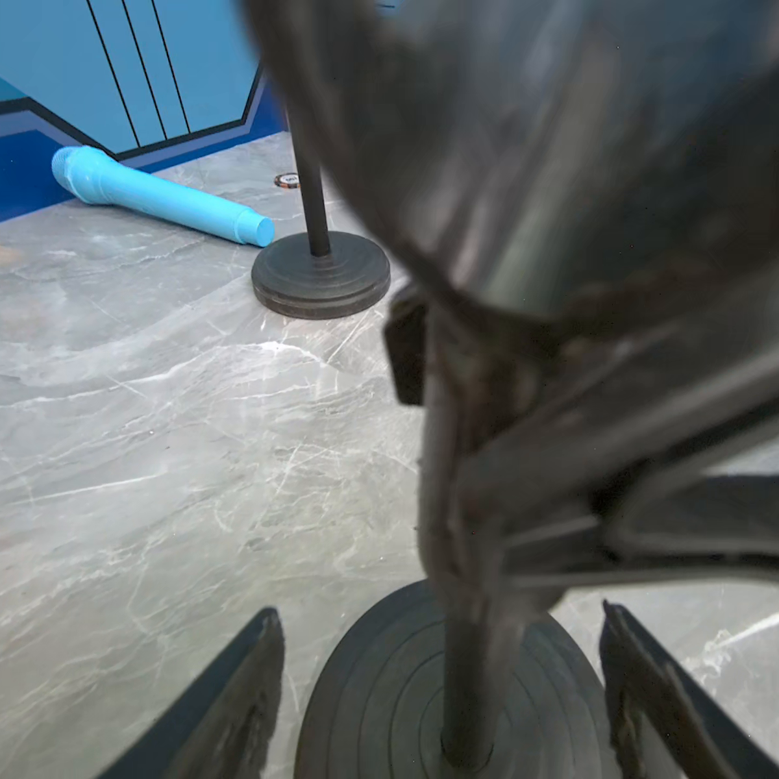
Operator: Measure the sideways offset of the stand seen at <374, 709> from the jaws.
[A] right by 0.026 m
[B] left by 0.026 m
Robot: [B]
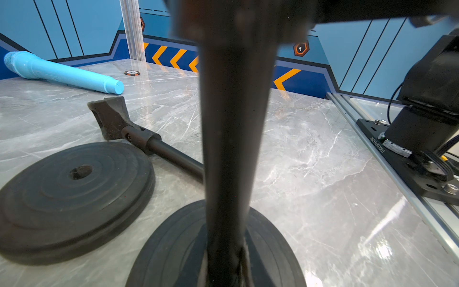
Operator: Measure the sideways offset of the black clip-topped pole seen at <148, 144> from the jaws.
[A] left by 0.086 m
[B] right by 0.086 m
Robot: [A]
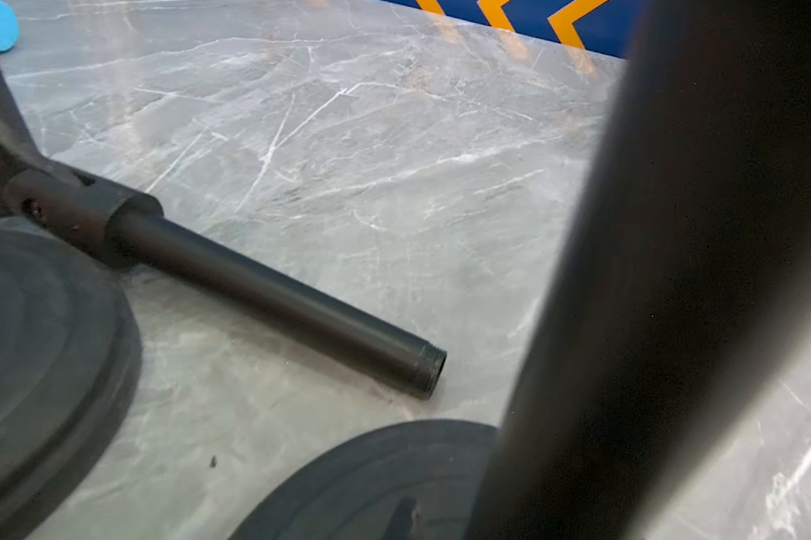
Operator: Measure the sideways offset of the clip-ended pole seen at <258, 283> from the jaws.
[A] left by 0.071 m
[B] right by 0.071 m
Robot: [A]
